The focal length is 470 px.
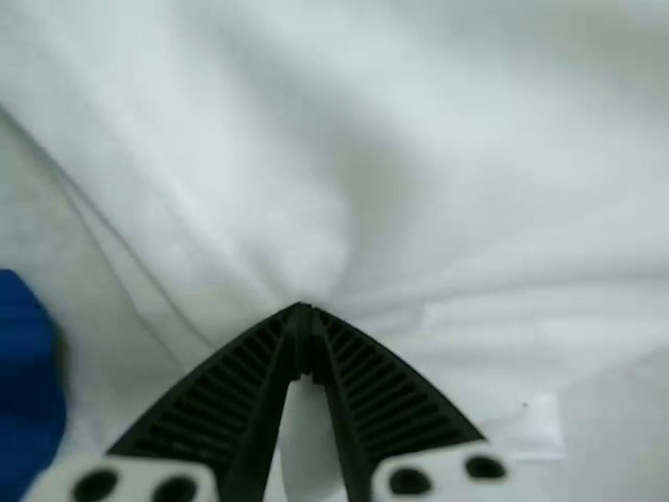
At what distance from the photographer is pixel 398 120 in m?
0.127

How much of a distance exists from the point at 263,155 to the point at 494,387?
0.097m

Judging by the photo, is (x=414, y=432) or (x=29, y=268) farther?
(x=29, y=268)

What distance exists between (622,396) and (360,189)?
0.088m

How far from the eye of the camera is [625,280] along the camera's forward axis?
0.136 meters

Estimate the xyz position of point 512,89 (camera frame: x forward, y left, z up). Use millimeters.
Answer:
(126, -48, 43)

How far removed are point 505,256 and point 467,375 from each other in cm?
3.8

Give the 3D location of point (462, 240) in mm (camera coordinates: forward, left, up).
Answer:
(135, -37, 3)

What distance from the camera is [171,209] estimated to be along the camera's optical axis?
0.132 metres

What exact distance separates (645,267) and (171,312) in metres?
0.137

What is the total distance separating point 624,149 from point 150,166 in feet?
0.426

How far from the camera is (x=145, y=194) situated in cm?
13.1

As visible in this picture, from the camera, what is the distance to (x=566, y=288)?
5.39 inches

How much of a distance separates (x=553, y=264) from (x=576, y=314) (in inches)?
0.66

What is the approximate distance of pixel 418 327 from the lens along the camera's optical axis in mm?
140

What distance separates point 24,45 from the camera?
0.399 ft

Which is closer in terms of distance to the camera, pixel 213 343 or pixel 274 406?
pixel 274 406

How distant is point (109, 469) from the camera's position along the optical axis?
0.277 ft

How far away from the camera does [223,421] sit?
0.333 ft

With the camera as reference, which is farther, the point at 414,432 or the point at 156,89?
the point at 156,89

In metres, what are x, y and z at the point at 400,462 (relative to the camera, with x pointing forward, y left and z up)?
(0.087, -0.012, -0.039)
